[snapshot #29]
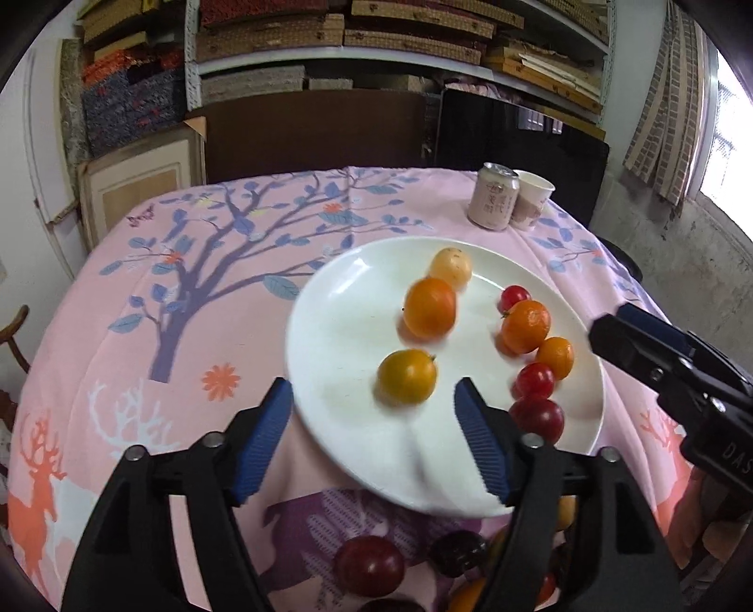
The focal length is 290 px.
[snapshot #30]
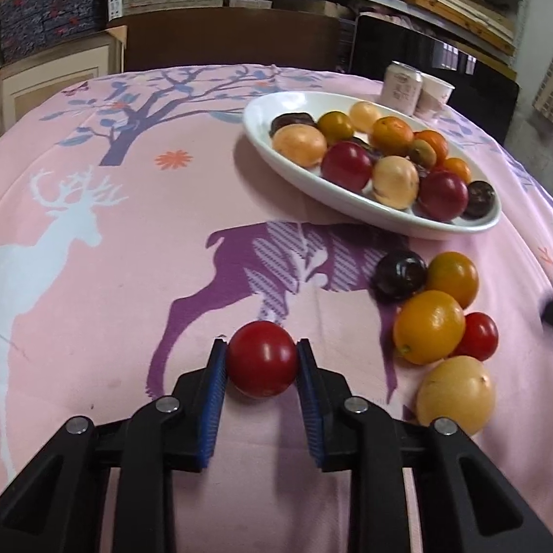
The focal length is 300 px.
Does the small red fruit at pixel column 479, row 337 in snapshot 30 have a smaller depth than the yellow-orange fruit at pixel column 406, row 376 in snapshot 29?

yep

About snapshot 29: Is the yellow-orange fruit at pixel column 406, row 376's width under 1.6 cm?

nope

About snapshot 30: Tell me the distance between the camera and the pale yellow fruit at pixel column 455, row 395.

9.8 cm

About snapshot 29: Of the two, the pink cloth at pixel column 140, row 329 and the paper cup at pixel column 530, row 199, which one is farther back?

the paper cup

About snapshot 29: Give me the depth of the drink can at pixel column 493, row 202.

36.1 cm

